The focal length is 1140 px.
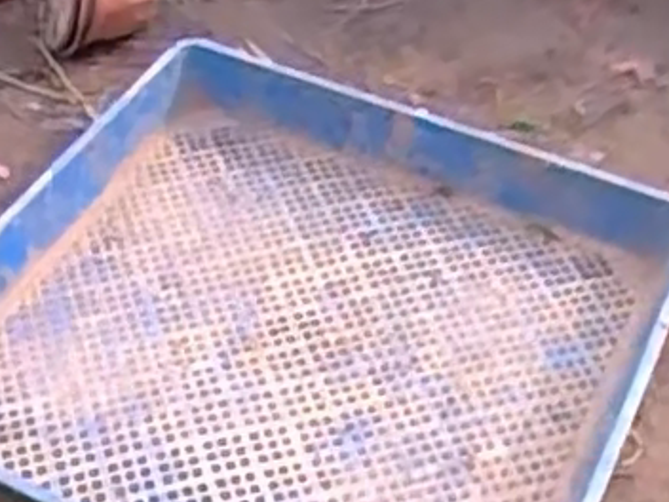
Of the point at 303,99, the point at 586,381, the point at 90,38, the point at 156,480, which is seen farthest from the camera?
the point at 90,38

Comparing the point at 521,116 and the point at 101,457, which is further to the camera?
the point at 521,116

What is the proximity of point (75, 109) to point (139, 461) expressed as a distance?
0.352 meters

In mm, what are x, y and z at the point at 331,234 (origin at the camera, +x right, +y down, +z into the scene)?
(-3, -11, 814)

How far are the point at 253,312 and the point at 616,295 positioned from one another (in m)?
0.245

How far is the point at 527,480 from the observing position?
67.9cm

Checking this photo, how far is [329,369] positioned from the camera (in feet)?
2.406

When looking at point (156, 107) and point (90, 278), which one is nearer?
point (90, 278)

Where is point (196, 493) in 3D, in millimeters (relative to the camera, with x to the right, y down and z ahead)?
(-81, 143, 656)

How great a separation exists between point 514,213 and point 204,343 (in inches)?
9.48

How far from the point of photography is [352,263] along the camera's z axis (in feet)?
2.616

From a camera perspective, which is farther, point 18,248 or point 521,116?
point 521,116

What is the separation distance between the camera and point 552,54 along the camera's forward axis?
3.201 feet

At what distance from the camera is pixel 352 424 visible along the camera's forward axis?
27.65 inches

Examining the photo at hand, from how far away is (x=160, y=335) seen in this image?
746 millimetres

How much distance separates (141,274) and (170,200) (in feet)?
0.249

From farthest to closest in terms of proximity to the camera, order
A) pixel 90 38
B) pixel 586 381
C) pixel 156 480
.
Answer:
pixel 90 38 → pixel 586 381 → pixel 156 480

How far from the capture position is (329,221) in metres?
0.822

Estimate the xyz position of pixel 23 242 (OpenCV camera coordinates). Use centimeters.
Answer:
(-20.9, -0.6, 75.3)

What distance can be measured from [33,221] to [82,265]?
1.83 inches

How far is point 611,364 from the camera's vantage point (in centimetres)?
74.5

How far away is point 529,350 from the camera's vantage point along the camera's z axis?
75.2 centimetres

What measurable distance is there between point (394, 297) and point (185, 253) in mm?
150
